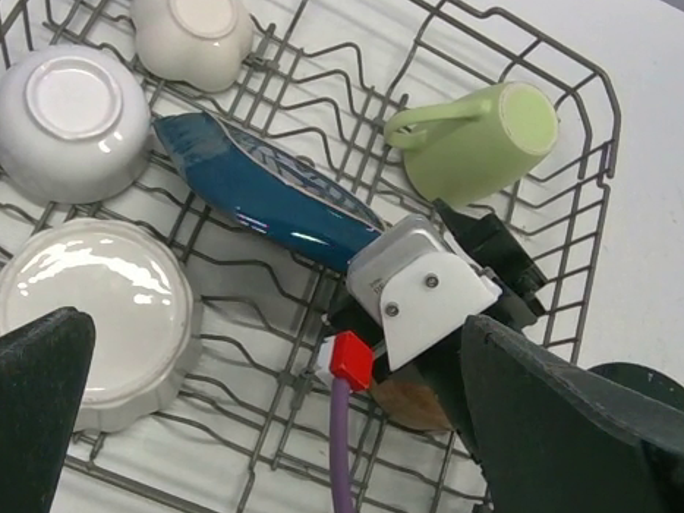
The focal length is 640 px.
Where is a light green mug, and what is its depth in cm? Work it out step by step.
Position in the image: (476, 138)
Edges: (404, 167), (558, 120)
Apparent size = √((558 − 404)² + (167 − 120)²) = 161 px
Physical size ≈ 12.2 cm
Distance = focal length × physical size / apparent size = 640 × 12.2 / 161 = 48.5 cm
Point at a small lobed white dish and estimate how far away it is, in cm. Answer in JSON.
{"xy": [191, 28], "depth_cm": 46.3}
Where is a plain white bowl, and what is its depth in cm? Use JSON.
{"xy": [69, 123], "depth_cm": 40.4}
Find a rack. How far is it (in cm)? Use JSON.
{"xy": [293, 380], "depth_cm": 46.1}
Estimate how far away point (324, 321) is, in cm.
48.1
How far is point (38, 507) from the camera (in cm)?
12.1
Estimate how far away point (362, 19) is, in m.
0.577
